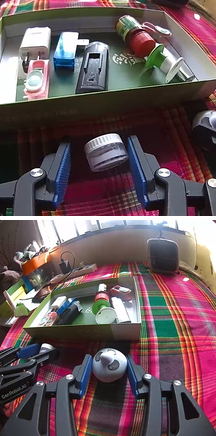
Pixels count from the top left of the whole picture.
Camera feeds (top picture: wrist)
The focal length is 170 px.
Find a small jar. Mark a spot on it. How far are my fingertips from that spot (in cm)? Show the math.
Where the fingertips would meet: at (98, 140), depth ≈ 13.1 cm
Small jar: at (106, 152), depth ≈ 10.5 cm
Forward = object depth - fingertip depth = 10.5 - 13.1 = -2.6 cm
Right of the fingertips ≈ 0.5 cm
Down from the fingertips ≈ 0.1 cm
Distance = √(forward² + right² + down²) = √((-2.6)² + 0.5² + 0.1²) = 2.6 cm
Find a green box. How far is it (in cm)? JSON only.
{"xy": [94, 109], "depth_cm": 13.0}
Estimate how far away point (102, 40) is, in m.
0.216
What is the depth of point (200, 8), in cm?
42.8
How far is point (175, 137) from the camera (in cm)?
14.1
